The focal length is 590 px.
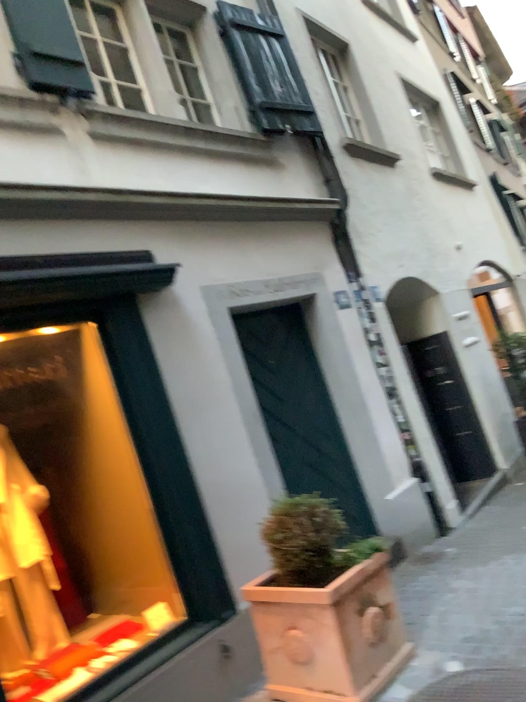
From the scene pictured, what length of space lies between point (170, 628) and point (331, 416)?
2.12m

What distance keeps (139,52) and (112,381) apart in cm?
252

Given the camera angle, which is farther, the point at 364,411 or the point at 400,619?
the point at 364,411

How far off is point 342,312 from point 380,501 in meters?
1.57

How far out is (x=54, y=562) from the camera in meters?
3.39

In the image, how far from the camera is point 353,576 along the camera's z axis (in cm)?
281

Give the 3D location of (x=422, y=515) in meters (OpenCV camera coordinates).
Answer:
(1.30, 1.40, 4.78)

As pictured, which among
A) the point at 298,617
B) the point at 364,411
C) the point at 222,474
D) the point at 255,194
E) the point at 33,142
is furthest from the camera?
the point at 364,411

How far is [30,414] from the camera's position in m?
2.91

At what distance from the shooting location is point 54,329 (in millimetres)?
3055

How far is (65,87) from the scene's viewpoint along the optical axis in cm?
344

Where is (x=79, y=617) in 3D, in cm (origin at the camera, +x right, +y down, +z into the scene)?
(-108, 162, 349)

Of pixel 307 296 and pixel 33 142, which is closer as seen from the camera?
pixel 33 142

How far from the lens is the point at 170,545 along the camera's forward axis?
3156mm

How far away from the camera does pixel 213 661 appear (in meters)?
3.07

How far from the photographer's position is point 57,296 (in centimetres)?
299

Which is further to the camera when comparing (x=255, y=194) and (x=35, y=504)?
(x=255, y=194)

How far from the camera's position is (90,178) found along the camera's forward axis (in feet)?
11.2

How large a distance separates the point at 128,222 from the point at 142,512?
1831mm

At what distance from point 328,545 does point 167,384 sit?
4.17 ft

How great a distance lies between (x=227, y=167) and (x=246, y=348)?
1.36 meters

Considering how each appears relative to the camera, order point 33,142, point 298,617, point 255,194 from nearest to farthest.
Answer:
point 298,617
point 33,142
point 255,194

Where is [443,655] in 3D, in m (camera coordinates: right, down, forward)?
(0.90, 1.55, 2.92)
